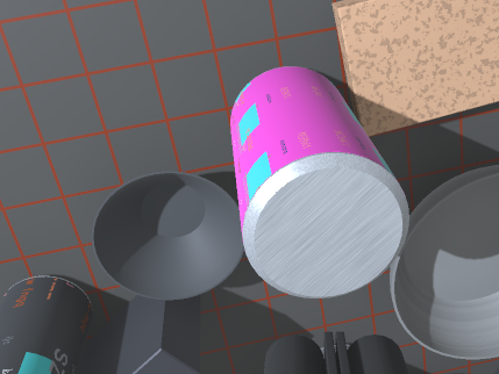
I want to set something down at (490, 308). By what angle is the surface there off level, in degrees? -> 53
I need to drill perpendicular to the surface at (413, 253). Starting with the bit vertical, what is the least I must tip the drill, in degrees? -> 0
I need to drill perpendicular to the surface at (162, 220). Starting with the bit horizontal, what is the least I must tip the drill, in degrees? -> 90
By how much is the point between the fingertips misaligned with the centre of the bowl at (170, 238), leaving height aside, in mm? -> 86
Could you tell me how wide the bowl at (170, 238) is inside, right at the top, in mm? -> 79
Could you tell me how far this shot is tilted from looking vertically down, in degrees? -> 28
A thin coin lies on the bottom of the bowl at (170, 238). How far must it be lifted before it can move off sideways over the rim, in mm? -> 30
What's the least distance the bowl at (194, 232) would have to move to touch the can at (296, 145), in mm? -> 12
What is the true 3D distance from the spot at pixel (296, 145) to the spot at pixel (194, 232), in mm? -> 147
